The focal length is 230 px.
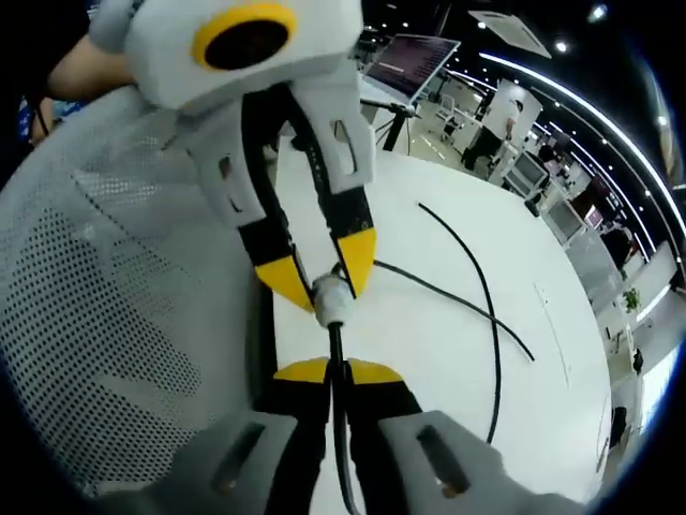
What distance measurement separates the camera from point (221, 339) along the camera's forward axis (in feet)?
0.624

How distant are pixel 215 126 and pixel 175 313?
0.206 m

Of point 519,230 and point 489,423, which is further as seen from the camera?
point 519,230

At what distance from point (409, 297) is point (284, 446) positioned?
0.850ft

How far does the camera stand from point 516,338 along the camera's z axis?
0.282 meters

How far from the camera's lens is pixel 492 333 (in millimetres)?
280

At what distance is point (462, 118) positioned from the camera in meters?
3.048

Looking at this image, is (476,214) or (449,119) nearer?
(476,214)

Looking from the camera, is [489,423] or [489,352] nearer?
[489,423]

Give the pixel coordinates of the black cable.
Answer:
[336, 346]

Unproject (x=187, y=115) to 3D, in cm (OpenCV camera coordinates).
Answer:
(-6.3, -5.8, 6.0)

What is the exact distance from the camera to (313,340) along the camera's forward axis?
0.711 feet

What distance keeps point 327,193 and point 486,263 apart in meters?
0.400

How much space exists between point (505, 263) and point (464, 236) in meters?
0.123

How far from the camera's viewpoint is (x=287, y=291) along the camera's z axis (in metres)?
0.115

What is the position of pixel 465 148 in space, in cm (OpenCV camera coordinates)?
(195.9, -179.7, 293.7)

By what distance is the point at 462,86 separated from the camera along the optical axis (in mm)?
3598

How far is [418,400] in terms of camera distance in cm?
20.0
